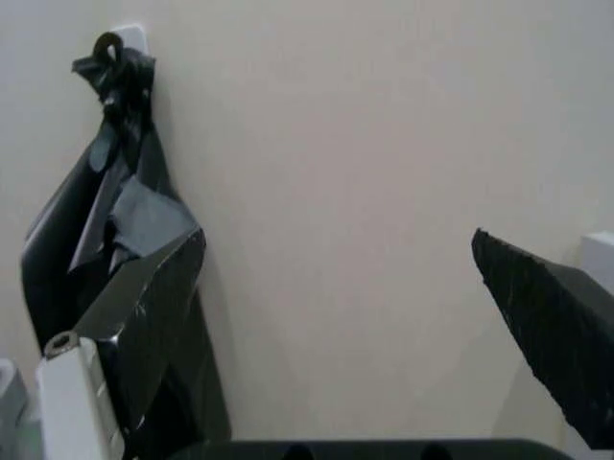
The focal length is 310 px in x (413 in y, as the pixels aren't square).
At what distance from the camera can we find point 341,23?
376 millimetres

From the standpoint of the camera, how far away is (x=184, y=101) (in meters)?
0.410

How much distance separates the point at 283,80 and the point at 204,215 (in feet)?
0.562

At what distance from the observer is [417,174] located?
393mm

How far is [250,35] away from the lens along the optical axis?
1.277ft

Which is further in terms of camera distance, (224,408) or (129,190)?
(224,408)

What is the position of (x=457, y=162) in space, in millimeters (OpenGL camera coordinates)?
(196, 65, -386)

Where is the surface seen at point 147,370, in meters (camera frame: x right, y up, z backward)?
(-0.040, -0.027, -0.080)

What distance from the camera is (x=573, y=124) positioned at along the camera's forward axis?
366 mm

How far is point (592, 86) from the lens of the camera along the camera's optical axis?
0.358 meters

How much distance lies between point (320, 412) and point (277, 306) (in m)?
0.137

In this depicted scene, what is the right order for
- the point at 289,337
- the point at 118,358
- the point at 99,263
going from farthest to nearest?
the point at 289,337
the point at 99,263
the point at 118,358

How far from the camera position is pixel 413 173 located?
0.393 m

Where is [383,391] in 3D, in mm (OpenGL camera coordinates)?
(118, -171, -440)

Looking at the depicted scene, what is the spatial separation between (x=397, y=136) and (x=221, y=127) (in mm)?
228

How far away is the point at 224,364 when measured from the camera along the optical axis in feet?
1.514

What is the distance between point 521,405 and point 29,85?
75.4 centimetres

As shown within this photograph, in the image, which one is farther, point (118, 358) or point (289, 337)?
point (289, 337)

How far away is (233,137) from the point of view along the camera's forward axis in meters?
0.410

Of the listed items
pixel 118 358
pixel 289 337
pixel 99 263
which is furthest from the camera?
pixel 289 337

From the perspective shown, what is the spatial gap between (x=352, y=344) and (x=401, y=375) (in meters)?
0.076

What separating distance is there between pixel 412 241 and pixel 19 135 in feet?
1.818
